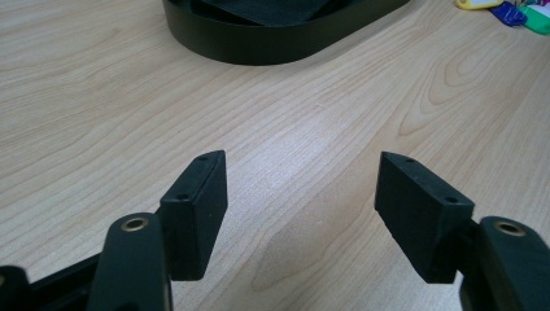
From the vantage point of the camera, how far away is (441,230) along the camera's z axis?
0.07 metres

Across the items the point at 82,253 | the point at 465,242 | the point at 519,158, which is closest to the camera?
the point at 465,242

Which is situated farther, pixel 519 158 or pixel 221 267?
pixel 519 158

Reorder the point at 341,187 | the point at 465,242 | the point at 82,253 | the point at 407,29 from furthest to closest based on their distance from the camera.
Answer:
1. the point at 407,29
2. the point at 341,187
3. the point at 82,253
4. the point at 465,242

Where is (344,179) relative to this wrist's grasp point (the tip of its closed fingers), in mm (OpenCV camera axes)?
(29, 6, 43)

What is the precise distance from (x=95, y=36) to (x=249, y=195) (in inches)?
7.43

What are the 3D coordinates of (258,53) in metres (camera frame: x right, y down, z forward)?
(-0.012, -0.075, 0.206)

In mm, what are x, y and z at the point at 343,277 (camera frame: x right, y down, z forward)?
(30, 54, 124)

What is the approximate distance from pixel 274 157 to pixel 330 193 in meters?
0.04

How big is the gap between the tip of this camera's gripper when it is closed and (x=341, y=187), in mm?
48

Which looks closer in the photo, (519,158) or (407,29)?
(519,158)

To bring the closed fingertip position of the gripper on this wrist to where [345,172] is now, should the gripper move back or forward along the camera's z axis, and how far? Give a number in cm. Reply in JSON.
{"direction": "forward", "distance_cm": 4.5}

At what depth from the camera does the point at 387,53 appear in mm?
237

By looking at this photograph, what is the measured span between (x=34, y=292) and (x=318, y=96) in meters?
0.18

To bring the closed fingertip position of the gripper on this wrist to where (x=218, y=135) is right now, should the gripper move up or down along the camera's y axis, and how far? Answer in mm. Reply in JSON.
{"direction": "up", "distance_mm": 20}

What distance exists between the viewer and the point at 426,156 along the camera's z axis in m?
0.17

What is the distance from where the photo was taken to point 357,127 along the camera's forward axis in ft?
0.59

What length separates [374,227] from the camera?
0.459 feet

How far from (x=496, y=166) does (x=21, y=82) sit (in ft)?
1.01

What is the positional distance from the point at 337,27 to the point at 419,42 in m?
0.08

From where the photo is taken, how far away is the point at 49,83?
0.610 feet

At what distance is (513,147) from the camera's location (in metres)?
0.18

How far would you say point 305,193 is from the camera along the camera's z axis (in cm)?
14.9

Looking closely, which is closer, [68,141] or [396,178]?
[396,178]

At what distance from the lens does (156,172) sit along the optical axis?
0.492 feet

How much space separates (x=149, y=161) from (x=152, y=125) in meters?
0.03

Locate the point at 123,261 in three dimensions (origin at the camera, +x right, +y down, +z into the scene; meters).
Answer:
(-0.029, 0.020, 0.053)
